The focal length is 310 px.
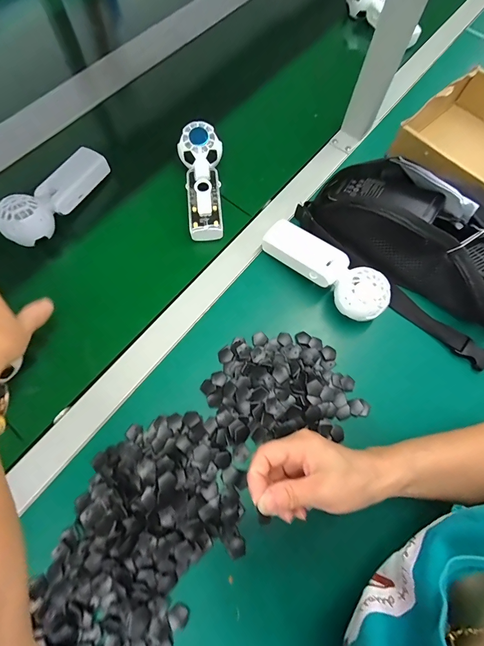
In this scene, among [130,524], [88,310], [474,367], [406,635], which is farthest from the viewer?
[88,310]

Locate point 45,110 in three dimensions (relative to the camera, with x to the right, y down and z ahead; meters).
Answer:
(-0.653, -0.705, 1.028)

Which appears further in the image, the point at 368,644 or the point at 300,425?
the point at 300,425

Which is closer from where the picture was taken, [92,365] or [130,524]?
[130,524]

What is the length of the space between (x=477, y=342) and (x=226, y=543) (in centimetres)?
37.5

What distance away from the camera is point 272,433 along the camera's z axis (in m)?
0.344

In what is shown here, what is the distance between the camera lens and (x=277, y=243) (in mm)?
397

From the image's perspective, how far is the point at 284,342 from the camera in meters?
0.381

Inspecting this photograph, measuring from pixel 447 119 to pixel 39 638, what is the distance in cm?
90.6

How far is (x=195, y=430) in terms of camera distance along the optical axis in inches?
13.48

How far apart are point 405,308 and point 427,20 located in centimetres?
115.5

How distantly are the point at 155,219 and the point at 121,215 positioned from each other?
0.048 m

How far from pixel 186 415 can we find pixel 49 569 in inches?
7.50

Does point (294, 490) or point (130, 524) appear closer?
point (294, 490)

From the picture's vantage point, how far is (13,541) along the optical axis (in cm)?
20.5

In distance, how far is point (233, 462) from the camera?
0.338 m

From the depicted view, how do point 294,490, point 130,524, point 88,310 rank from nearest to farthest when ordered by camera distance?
point 294,490 → point 130,524 → point 88,310

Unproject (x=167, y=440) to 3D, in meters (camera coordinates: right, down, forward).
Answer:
(-0.080, 0.126, 0.334)

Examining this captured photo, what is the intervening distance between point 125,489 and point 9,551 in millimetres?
116

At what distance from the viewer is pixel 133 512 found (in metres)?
0.302

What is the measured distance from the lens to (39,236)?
409 millimetres

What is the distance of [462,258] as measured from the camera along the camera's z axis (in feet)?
1.176

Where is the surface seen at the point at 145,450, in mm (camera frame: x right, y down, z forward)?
(-102, 135, 327)
